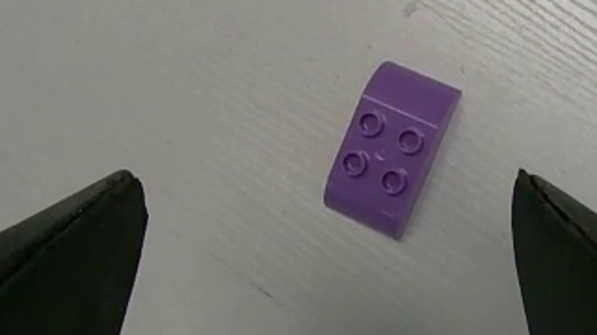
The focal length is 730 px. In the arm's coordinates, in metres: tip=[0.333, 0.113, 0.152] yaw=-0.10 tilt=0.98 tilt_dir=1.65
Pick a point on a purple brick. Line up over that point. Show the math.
Purple brick: at (404, 108)
Where the gripper would land: (426, 178)
Error right in the picture ~ -0.008 m
Error up in the picture ~ 0.025 m
Picture right, in the arm's axes = (cos(yaw), sin(yaw)) = (cos(-0.10), sin(-0.10)) = (0.995, -0.100)
Picture up, in the arm's axes = (-sin(yaw), cos(yaw)) = (0.100, 0.995)
Move = error right * picture right + error up * picture up = -0.008 * (0.995, -0.100) + 0.025 * (0.100, 0.995) = (-0.005, 0.026) m
New position = tip + move = (0.333, 0.113) + (-0.005, 0.026) = (0.328, 0.139) m
Length of the move = sqrt((-0.005)**2 + 0.026**2) = 0.026 m
Lined up before moving (within 0.02 m)? 0.026 >= 0.02, so no
